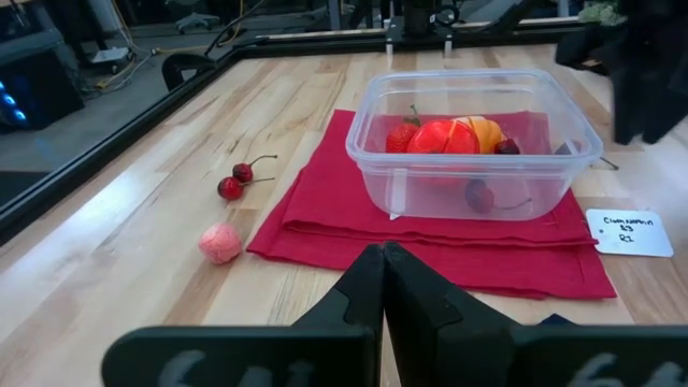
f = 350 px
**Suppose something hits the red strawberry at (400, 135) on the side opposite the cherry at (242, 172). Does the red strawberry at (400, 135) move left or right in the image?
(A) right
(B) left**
(B) left

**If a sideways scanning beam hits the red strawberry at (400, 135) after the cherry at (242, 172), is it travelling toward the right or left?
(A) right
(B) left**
(A) right

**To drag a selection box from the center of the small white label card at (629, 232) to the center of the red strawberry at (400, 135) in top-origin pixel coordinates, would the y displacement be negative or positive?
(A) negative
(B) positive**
(A) negative

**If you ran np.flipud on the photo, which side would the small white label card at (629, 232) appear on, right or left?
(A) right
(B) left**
(A) right

